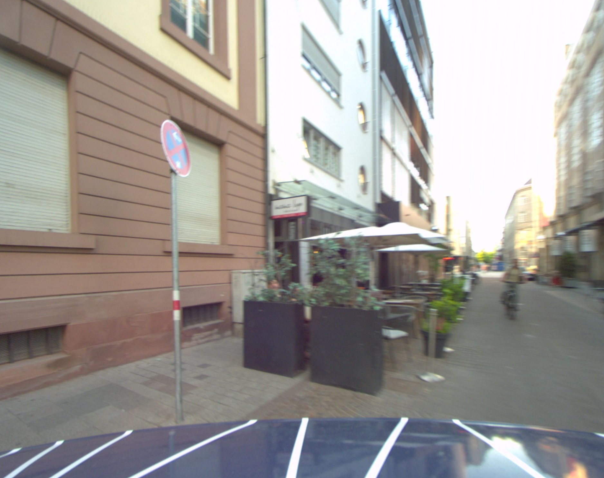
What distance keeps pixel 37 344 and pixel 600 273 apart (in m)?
26.9

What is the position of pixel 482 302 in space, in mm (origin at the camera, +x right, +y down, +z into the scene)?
(8493, 2997, 13474)

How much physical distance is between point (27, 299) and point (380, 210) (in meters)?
13.5

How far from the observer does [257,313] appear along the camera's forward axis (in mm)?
4114

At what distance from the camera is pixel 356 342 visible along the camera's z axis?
128 inches

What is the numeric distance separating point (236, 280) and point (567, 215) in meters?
33.1

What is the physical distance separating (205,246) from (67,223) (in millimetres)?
2359

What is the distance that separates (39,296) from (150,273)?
1.42 meters

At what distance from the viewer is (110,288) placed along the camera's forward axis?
171 inches

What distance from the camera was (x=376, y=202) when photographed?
47.8 feet

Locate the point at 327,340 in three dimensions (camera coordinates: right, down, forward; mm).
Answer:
(307, 1225, 3409)

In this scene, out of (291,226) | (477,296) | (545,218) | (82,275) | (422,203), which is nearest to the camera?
(82,275)

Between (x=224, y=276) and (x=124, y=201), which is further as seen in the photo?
(x=224, y=276)

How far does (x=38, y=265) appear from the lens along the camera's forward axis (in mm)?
3601

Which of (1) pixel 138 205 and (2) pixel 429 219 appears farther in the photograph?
(2) pixel 429 219

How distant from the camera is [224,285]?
6.09 meters

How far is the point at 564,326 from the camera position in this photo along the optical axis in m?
7.92

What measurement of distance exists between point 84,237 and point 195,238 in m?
1.98

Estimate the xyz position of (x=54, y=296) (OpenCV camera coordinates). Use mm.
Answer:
(-3126, 732, 3691)

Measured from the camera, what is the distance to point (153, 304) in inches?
185

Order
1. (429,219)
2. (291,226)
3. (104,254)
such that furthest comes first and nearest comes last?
1. (429,219)
2. (291,226)
3. (104,254)

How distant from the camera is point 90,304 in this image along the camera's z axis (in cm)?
400

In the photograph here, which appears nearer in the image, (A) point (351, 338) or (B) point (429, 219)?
(A) point (351, 338)
